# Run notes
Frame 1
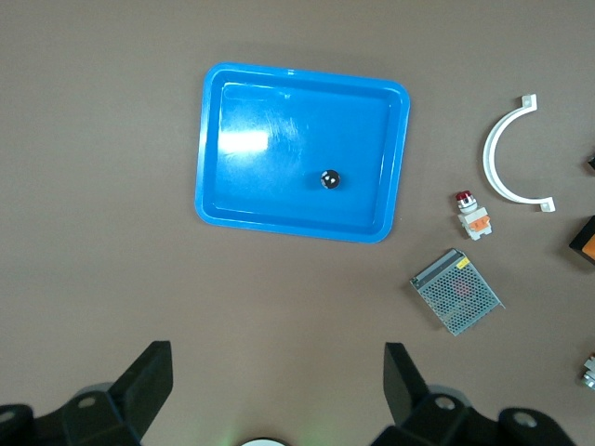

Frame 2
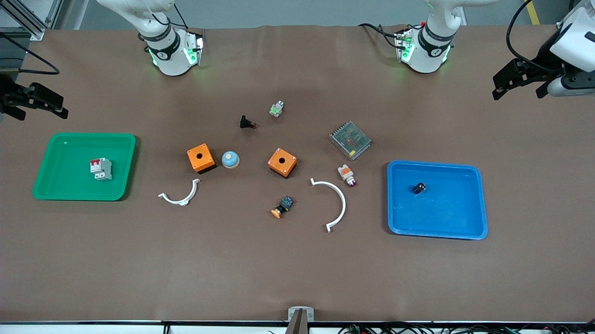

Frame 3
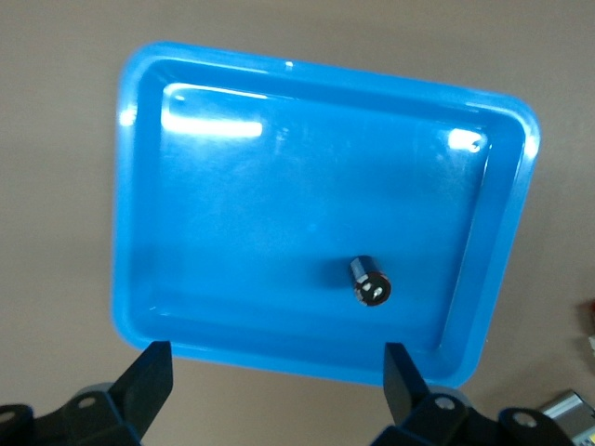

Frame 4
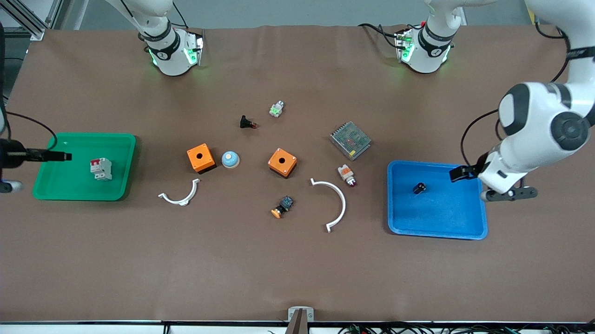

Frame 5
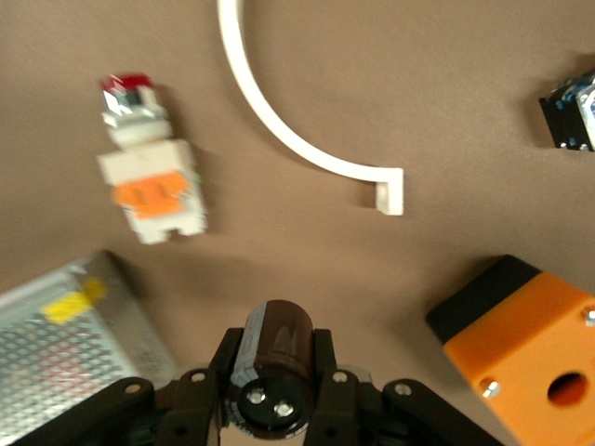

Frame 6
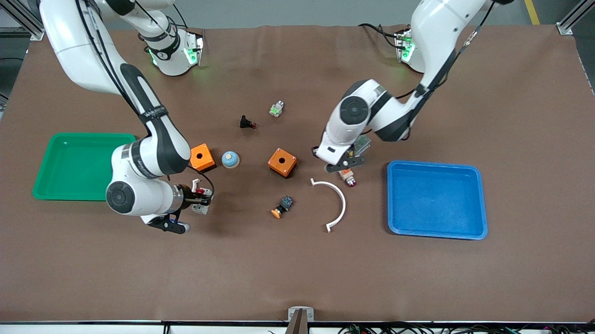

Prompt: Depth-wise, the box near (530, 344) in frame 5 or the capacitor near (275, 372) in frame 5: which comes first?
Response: the capacitor

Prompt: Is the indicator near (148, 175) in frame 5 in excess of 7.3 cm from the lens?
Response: yes

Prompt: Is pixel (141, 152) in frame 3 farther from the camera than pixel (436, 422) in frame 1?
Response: yes

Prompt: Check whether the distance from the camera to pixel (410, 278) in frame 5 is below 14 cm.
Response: no

